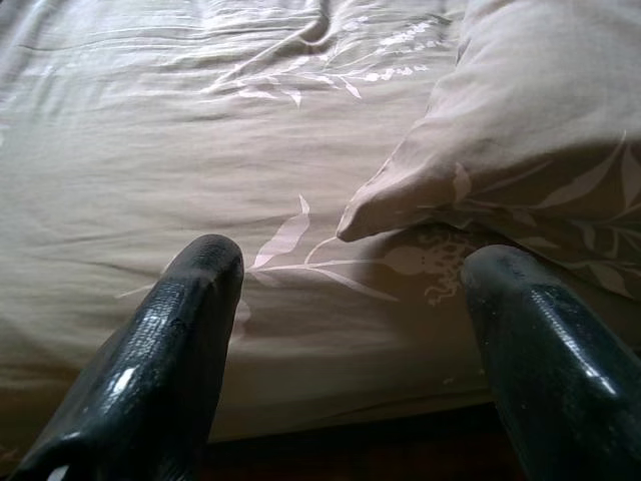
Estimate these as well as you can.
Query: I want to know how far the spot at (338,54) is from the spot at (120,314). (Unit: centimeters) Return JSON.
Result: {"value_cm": 32.4}
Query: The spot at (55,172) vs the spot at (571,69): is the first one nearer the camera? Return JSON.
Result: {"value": false}
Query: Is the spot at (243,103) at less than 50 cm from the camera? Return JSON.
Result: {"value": true}
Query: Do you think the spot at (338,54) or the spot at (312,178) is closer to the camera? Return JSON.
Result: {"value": "spot at (312,178)"}
